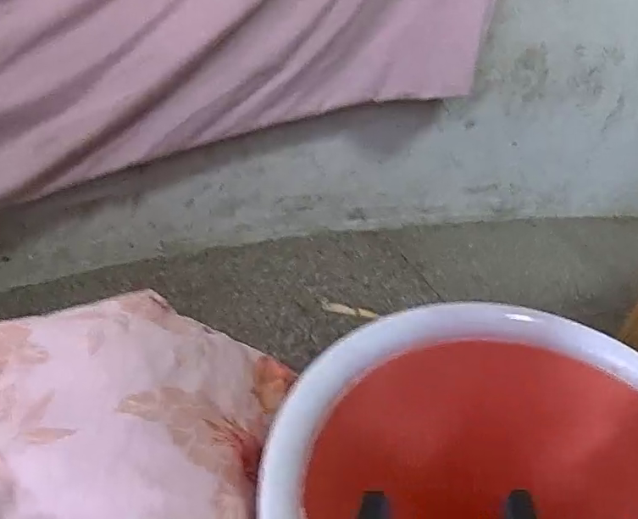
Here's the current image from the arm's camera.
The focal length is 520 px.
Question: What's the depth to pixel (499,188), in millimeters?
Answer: ~1422 mm

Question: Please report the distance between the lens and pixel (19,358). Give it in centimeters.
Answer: ~24.8 cm

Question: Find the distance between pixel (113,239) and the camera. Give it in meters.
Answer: ~1.064 m

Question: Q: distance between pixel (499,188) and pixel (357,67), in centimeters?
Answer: ~62.8 cm

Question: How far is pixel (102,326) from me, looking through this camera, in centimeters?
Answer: ~27.9 cm

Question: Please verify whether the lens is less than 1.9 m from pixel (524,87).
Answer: Yes

